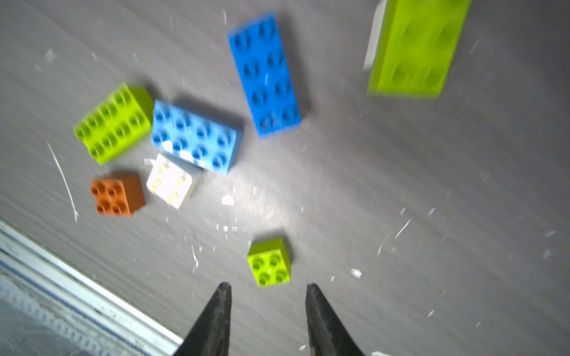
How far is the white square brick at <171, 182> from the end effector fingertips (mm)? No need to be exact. About 126 mm from the white square brick at <171, 182>.
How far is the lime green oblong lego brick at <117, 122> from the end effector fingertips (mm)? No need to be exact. About 169 mm from the lime green oblong lego brick at <117, 122>.
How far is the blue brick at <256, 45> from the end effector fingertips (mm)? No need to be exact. About 132 mm from the blue brick at <256, 45>.
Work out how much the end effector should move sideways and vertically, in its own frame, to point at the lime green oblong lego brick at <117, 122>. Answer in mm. The sideways and vertical offset from the gripper's axis to the lime green oblong lego brick at <117, 122> is 130 mm to the left and 55 mm up.
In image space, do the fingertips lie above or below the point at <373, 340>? In the frame, the fingertips are above the point at <373, 340>.
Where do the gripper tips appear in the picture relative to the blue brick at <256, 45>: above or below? In the picture, the gripper tips are below the blue brick at <256, 45>.
